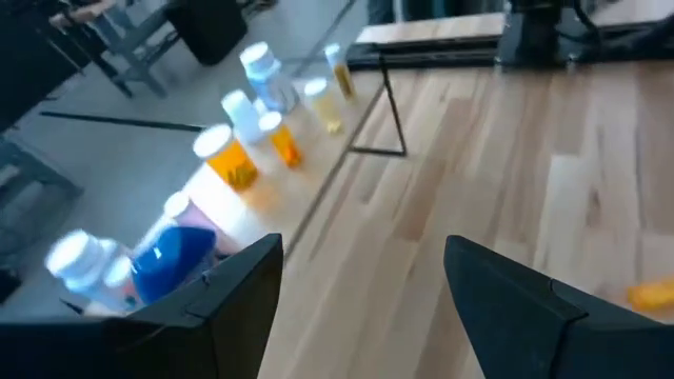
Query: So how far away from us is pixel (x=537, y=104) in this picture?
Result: 52.2 cm
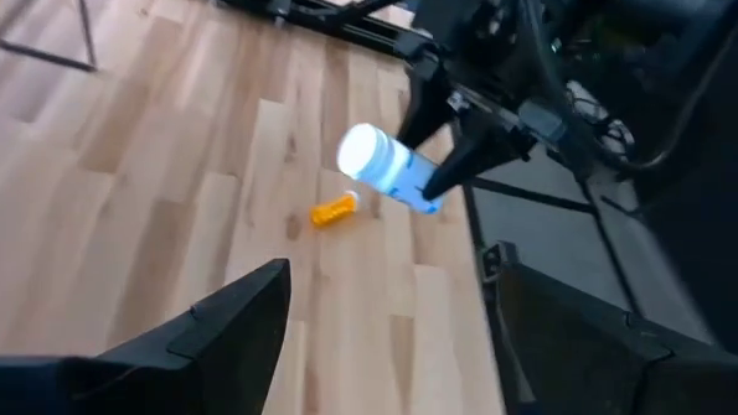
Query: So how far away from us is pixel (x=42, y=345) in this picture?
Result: 32.5 cm
